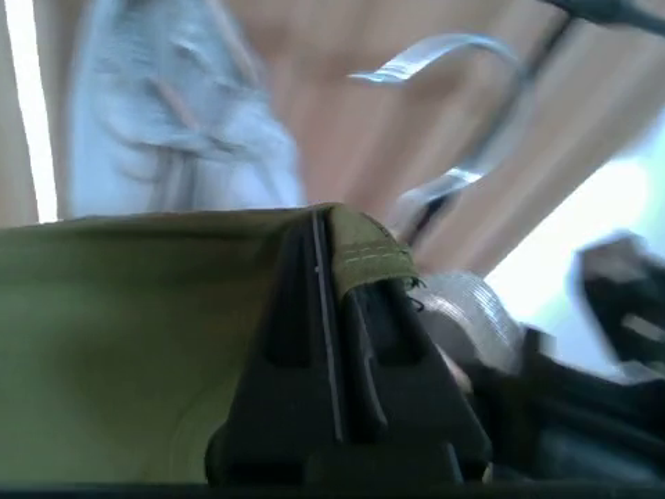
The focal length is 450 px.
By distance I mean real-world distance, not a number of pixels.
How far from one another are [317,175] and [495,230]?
606 millimetres

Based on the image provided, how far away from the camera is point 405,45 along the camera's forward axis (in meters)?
0.698

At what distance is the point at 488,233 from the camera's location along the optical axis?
1.267 m

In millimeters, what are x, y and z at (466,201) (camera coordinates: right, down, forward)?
(314, -114, 1105)

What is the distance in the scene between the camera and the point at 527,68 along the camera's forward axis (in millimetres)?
814

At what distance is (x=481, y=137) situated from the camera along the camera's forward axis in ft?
3.069

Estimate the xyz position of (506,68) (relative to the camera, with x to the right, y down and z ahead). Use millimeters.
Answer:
(297, -312, 801)

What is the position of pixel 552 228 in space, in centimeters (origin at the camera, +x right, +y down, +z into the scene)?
(60.1, -5.9, 129.5)

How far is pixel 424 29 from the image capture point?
0.685 m

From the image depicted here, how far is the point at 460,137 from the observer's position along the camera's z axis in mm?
915

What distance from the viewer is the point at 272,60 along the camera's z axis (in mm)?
651

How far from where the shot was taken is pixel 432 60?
2.427 ft

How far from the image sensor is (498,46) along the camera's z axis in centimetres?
75.3
